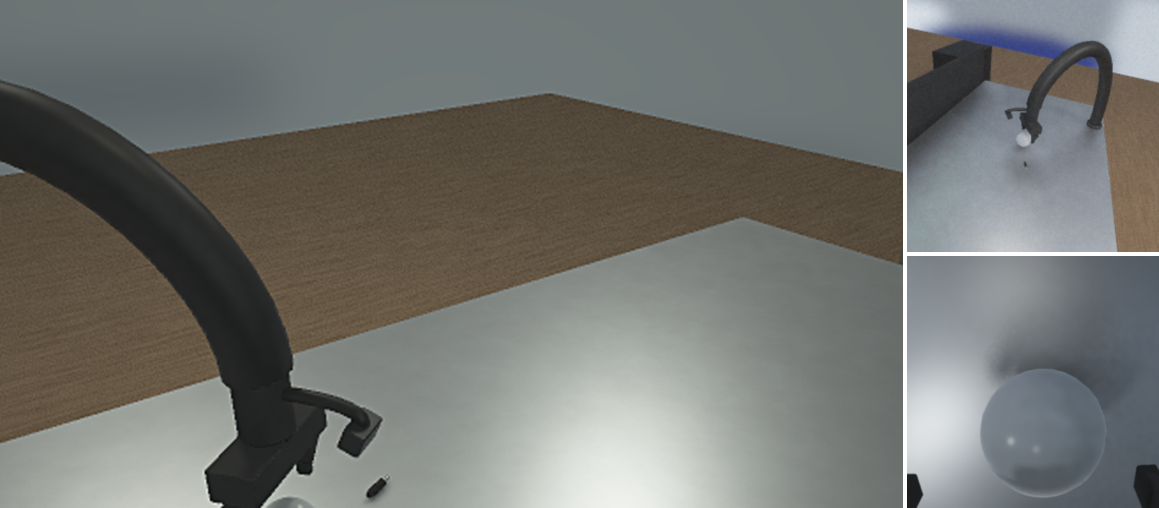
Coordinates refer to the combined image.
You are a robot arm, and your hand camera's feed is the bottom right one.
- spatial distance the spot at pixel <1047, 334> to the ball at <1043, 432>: 2.7 inches
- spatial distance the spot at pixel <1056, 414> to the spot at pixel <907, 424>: 4.9 inches
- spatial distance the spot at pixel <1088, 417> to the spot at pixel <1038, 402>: 0.9 inches
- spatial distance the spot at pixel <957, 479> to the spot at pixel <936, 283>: 5.5 inches
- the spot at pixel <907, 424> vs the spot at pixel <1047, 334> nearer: the spot at pixel <1047, 334>
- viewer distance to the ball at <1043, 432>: 4.3 inches
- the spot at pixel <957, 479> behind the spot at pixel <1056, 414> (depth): 3.6 inches
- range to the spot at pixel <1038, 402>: 4.5 inches
